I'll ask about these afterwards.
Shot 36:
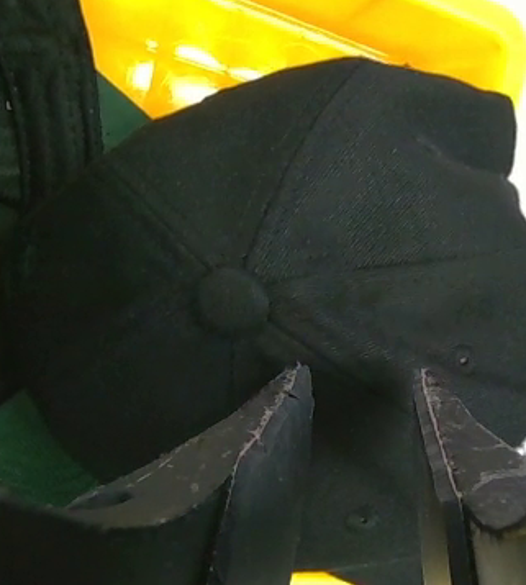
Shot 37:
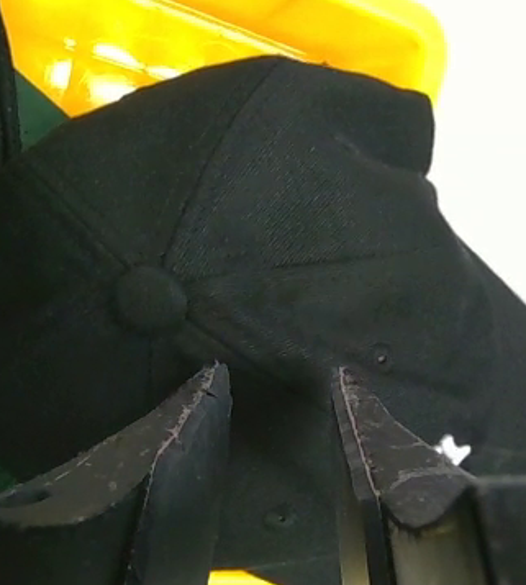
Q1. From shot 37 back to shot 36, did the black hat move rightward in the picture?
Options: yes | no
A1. yes

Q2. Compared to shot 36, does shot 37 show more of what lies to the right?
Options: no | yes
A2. yes

